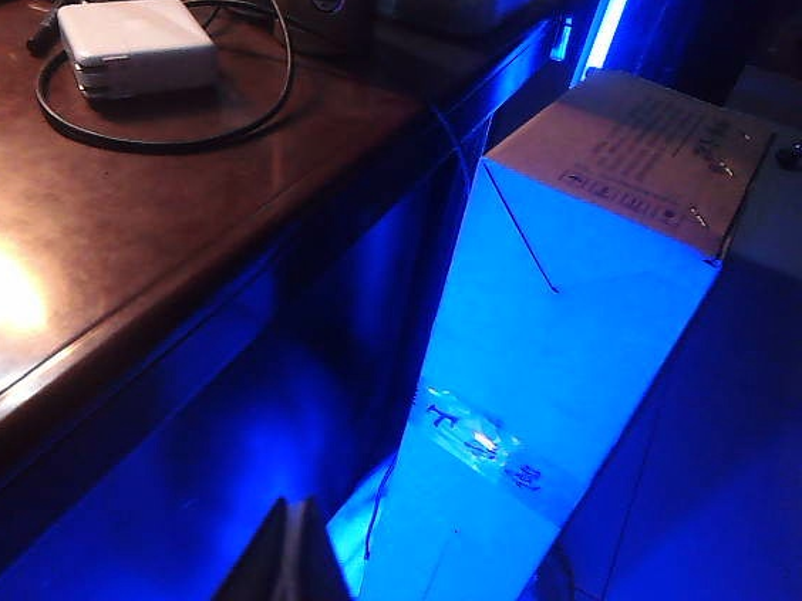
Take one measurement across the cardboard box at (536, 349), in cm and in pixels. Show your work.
Physical size ≈ 11.4 cm
Edges: (439, 312), (644, 392)
Size in pixels = √((644 − 439)² + (392 − 312)²) = 220 px
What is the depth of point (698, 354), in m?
1.425
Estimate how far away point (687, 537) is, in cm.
107.6
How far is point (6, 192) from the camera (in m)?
0.302
